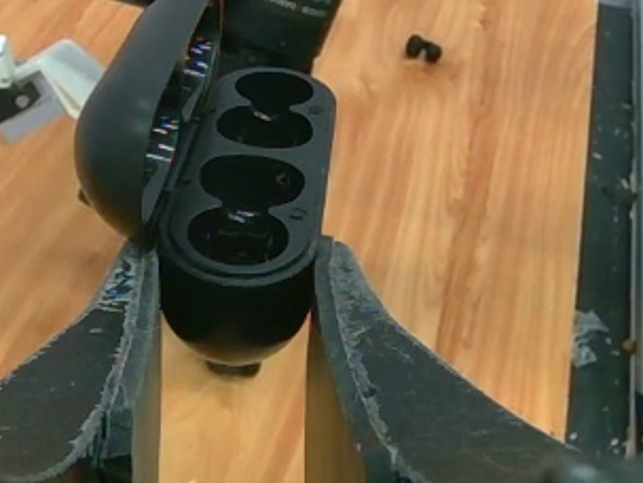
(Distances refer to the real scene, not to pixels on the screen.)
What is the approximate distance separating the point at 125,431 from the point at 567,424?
16.74 inches

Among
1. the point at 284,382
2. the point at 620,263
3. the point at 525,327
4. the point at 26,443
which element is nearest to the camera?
the point at 26,443

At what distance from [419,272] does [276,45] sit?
0.633 feet

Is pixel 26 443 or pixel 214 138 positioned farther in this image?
pixel 214 138

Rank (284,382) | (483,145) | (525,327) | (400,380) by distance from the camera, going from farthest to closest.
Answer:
(483,145), (525,327), (284,382), (400,380)

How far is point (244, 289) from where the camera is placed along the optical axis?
0.409 feet

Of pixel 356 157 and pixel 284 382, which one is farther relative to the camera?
pixel 356 157

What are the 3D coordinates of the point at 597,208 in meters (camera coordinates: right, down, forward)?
(0.172, -0.022, 0.589)

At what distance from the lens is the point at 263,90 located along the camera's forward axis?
0.522 ft

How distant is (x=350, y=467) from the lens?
0.301 feet

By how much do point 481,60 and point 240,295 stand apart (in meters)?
0.583

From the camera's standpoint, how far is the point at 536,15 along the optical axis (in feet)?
2.396

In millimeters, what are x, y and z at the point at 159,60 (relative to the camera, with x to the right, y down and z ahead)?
(-24, -27, 131)

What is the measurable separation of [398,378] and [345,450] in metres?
0.010

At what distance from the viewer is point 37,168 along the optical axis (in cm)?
55.0

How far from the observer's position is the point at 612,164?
2.036 feet

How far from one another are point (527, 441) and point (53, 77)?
36.1 cm

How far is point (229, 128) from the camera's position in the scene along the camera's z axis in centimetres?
15.0

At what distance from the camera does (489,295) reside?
20.39 inches

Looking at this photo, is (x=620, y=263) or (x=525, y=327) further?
(x=620, y=263)

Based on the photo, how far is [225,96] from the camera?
0.150 meters

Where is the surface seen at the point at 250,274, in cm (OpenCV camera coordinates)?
(-1.0, 0.4, 12.6)

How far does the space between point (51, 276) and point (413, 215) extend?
0.704ft
